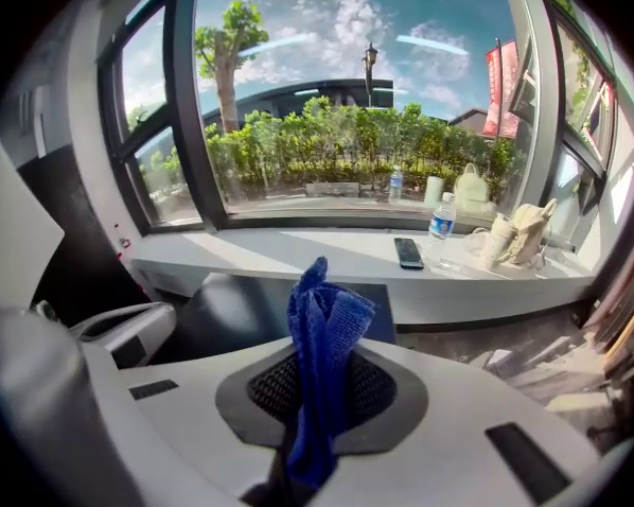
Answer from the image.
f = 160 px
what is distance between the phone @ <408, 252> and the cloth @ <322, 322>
0.53 metres

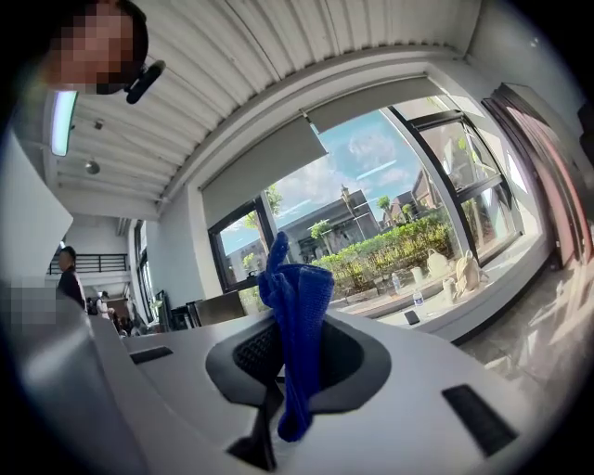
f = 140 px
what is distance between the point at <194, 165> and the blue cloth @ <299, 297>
2.22 metres

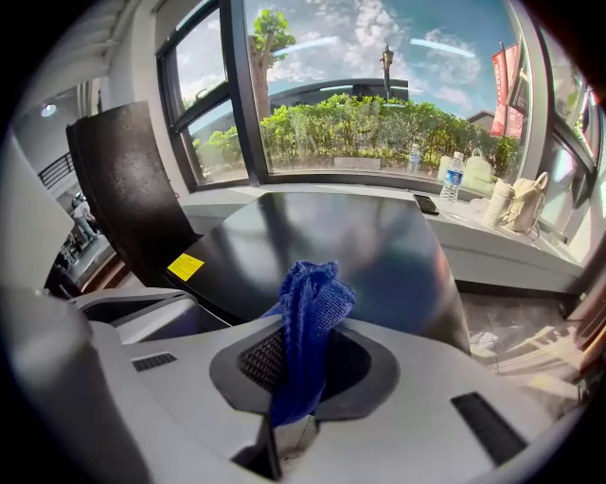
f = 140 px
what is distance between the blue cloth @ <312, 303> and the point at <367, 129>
0.85 metres

